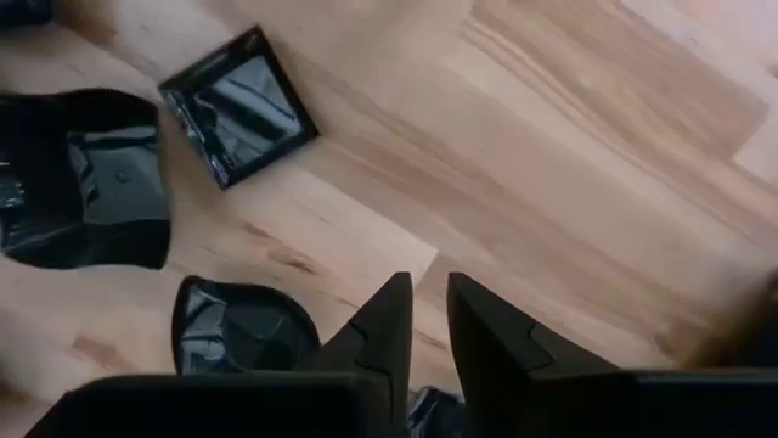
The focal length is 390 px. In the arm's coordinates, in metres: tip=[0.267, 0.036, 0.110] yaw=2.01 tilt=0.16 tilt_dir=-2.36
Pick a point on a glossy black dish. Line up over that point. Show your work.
Glossy black dish: pixel (85, 214)
Where the gripper would land: (423, 208)
Offset right in the image ≈ -0.186 m
Offset up in the image ≈ -0.001 m
Image right, in the arm's axes = (cos(yaw), sin(yaw)) = (cos(2.01), sin(2.01)) = (-0.425, 0.905)
Image up, in the arm's axes = (-sin(yaw), cos(yaw)) = (-0.905, -0.425)
Move = offset right × image right + offset up × image up = -0.186 × (-0.425, 0.905) + (-0.001) × (-0.905, -0.425) = (0.080, -0.168) m
Goal = tip + move = (0.267, 0.036) + (0.080, -0.168) = (0.347, -0.132) m
Length of the move = √(0.080² + (-0.168)²) = 0.186 m
Lined up before the move (within 0.02 m)? 0.186 ≥ 0.02, so no
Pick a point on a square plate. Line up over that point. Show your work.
Square plate: pixel (231, 96)
Where the gripper would land: (423, 208)
Offset right in the image ≈ -0.101 m
Offset up in the image ≈ 0.061 m
Image right, in the arm's axes = (cos(yaw), sin(yaw)) = (cos(2.01), sin(2.01)) = (-0.425, 0.905)
Image up, in the arm's axes = (-sin(yaw), cos(yaw)) = (-0.905, -0.425)
Move = offset right × image right + offset up × image up = -0.101 × (-0.425, 0.905) + 0.061 × (-0.905, -0.425) = (-0.012, -0.117) m
Goal = tip + move = (0.267, 0.036) + (-0.012, -0.117) = (0.255, -0.081) m
Length of the move = √((-0.012)² + (-0.117)²) = 0.118 m
Lined up before the move (within 0.02 m)? 0.118 ≥ 0.02, so no
